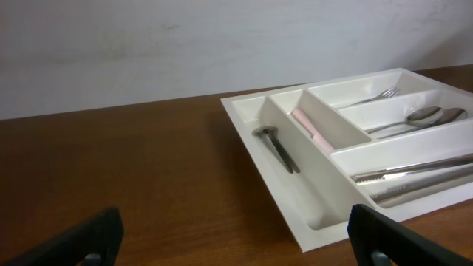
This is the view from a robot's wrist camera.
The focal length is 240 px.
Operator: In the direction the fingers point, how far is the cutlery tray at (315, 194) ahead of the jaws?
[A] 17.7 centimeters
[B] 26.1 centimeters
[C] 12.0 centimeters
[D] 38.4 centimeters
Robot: A
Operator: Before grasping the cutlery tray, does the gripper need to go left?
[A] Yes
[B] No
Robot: B
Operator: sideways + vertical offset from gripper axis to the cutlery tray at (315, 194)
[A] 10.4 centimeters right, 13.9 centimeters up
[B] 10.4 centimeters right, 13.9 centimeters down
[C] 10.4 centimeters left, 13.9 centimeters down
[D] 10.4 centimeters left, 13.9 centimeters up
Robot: B
